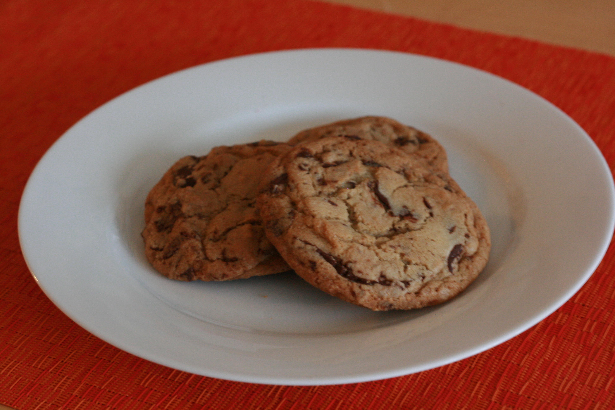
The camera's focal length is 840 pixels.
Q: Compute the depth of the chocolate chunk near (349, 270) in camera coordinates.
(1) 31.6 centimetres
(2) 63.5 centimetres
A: 1
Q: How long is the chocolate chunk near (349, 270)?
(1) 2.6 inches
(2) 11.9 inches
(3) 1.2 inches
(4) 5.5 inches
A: 3
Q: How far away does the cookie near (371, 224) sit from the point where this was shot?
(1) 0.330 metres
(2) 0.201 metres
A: 1
